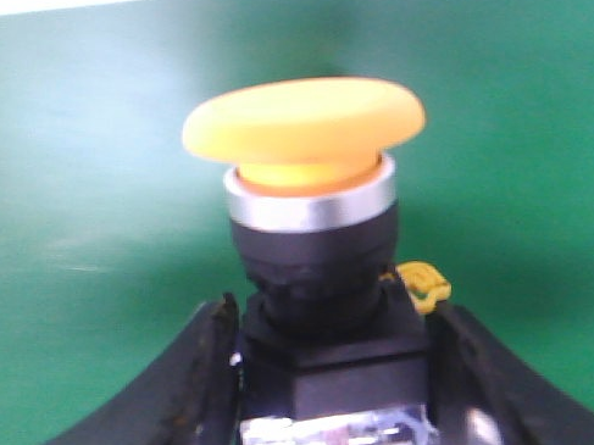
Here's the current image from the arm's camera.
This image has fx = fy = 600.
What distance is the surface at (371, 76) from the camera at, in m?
approx. 0.164 m
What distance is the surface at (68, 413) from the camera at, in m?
approx. 0.189 m
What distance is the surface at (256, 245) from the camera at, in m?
approx. 0.104 m
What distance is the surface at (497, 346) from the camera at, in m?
approx. 0.097 m
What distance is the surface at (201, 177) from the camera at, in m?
approx. 0.170 m
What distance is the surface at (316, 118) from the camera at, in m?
approx. 0.101 m
